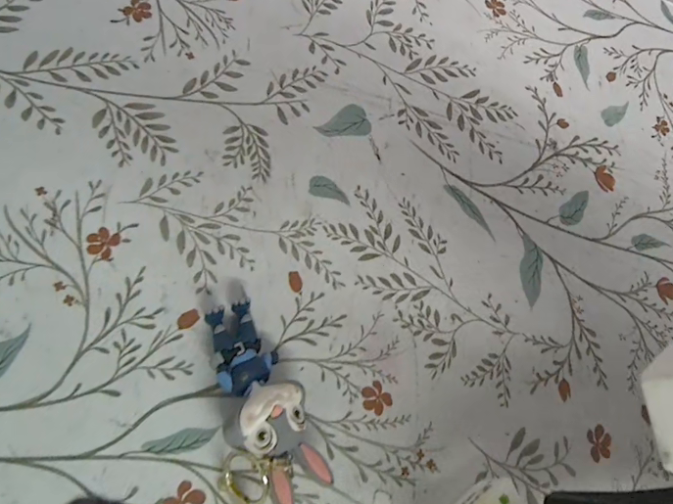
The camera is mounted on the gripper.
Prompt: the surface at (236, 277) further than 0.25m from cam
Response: Yes

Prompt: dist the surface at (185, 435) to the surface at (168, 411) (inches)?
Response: 0.5in

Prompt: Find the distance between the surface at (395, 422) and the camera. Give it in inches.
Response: 12.8in

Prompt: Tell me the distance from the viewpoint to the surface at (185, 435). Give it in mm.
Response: 300mm

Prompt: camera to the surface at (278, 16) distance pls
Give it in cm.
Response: 36.9cm

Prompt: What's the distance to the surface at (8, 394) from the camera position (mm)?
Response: 286mm

